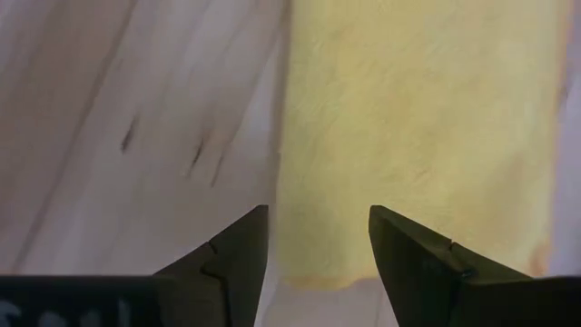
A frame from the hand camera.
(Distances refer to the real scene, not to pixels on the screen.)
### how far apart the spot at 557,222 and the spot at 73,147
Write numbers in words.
Eleven inches

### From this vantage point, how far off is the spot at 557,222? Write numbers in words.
Seven inches

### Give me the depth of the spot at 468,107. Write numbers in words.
Six inches

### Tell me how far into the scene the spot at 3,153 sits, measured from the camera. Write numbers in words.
Four inches

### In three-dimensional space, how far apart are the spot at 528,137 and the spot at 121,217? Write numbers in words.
Nine inches

